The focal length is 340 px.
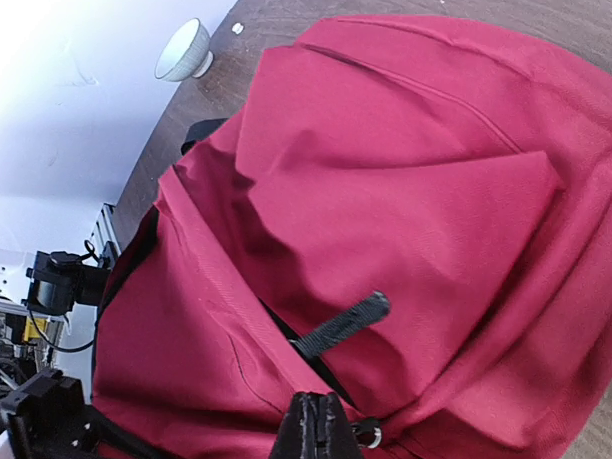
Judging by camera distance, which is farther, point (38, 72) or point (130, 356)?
point (38, 72)

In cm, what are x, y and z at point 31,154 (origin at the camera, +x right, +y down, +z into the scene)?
(-50.4, -13.5, 47.0)

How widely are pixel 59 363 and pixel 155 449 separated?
2.390ft

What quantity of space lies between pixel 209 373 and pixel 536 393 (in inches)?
6.96

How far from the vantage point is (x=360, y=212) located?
164 millimetres

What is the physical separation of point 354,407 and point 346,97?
17.0 cm

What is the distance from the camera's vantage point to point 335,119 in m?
0.19

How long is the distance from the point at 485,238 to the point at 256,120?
16.5 cm

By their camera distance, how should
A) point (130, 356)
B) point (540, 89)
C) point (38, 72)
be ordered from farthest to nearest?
point (38, 72) → point (130, 356) → point (540, 89)

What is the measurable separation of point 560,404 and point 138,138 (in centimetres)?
68.4

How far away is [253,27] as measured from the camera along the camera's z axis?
433mm

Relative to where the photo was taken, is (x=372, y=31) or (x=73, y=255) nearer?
(x=372, y=31)

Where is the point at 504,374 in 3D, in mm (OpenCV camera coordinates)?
(89, 66, 126)

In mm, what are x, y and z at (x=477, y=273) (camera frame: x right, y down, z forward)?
(75, 20, 136)

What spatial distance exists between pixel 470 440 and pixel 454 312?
0.218ft

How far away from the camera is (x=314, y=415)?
79 millimetres

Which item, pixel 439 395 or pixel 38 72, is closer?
pixel 439 395

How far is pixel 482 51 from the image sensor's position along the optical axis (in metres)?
0.17

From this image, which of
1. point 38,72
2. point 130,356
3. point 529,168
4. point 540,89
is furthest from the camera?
point 38,72

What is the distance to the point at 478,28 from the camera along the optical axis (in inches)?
7.11

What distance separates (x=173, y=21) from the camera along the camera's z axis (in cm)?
49.5

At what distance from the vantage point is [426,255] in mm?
144

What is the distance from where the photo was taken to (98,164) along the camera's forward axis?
0.56m
